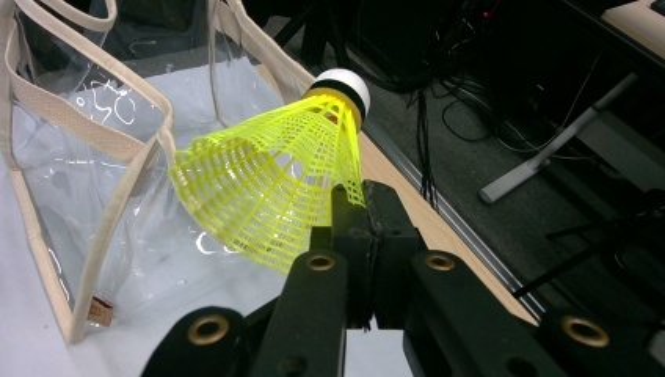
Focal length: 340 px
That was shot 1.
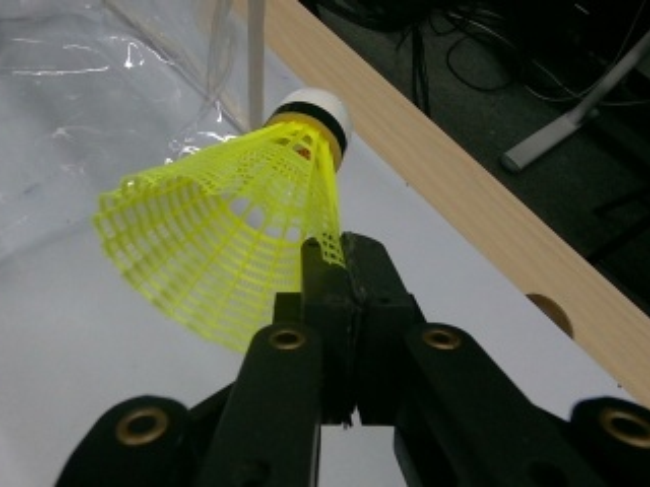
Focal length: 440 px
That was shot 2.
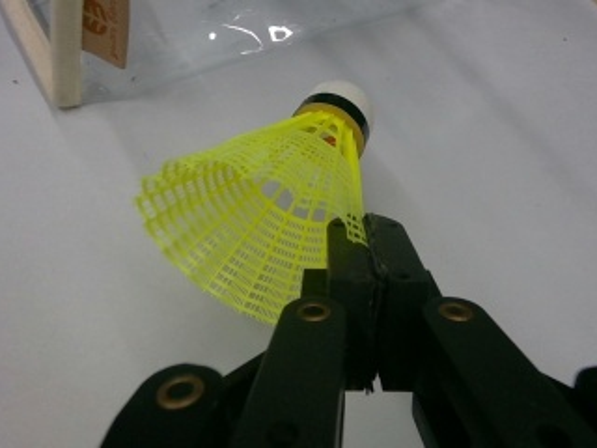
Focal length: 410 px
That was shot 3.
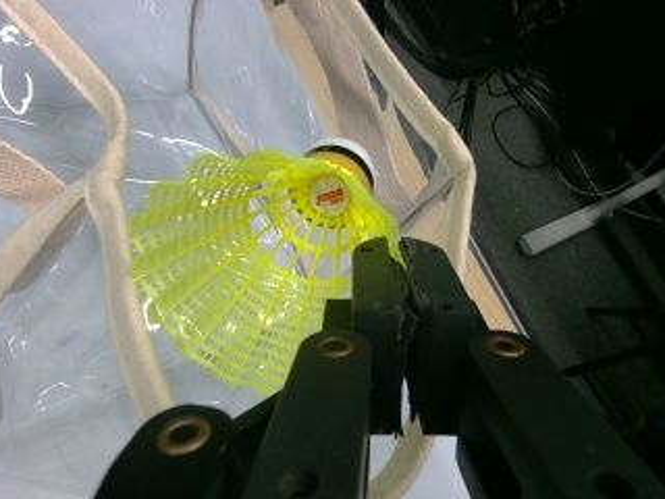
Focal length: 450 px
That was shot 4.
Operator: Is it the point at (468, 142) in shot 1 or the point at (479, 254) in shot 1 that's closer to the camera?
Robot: The point at (479, 254) in shot 1
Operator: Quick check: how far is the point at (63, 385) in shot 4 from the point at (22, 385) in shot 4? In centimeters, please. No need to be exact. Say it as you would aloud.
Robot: Two centimetres
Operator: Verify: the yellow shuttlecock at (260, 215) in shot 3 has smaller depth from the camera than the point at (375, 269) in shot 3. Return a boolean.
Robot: False
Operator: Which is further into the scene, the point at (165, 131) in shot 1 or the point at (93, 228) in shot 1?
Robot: The point at (93, 228) in shot 1
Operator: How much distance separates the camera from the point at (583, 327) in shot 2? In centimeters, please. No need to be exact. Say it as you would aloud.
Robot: Thirty-five centimetres
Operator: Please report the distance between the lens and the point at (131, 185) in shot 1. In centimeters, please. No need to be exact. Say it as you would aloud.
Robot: Twenty-one centimetres
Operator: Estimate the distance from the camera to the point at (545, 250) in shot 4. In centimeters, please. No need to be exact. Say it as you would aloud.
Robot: One hundred thirty-seven centimetres
